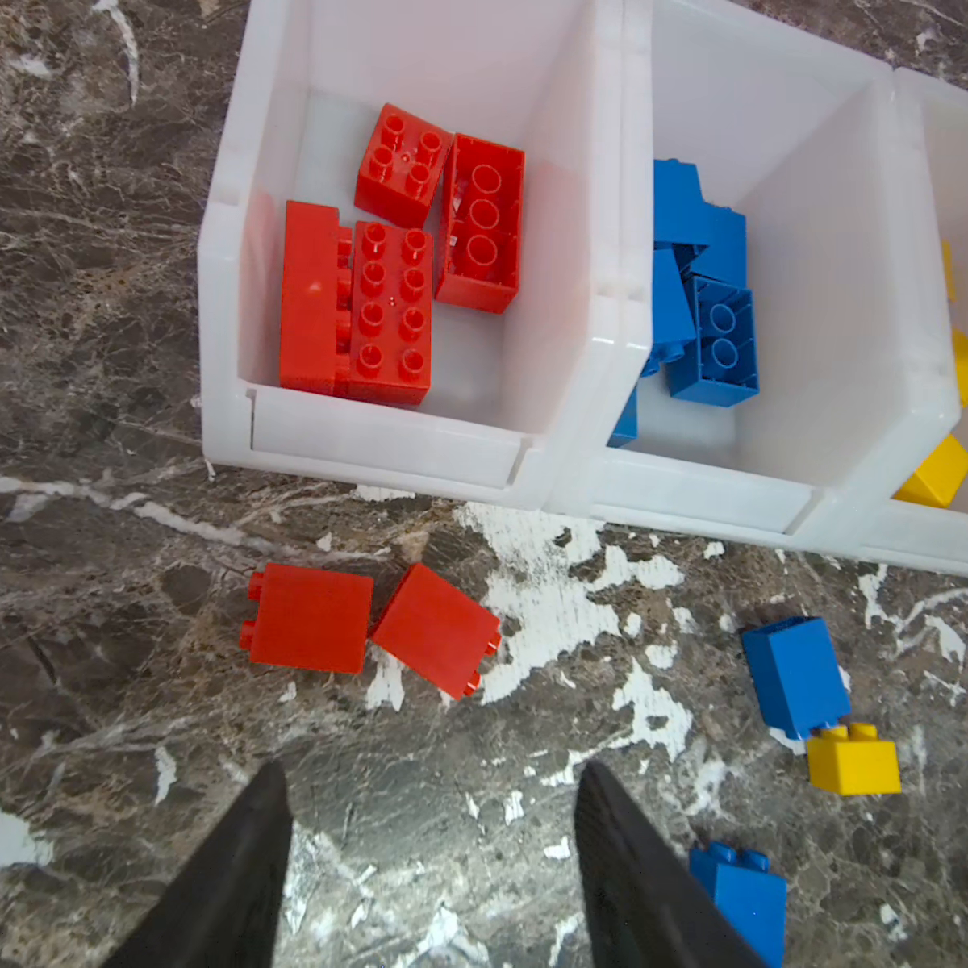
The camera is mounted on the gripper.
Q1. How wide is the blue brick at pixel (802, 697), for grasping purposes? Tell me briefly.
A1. About 3.6 centimeters across.

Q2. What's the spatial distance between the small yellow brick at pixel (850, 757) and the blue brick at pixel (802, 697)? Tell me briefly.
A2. Roughly 3.1 centimeters.

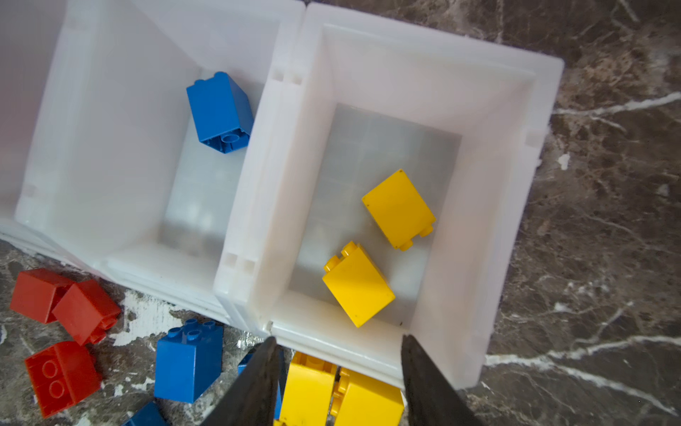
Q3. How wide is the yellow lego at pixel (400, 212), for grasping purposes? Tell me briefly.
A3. About 3.2 centimeters across.

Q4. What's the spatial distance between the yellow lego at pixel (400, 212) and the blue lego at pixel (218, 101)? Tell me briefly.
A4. Roughly 14.3 centimeters.

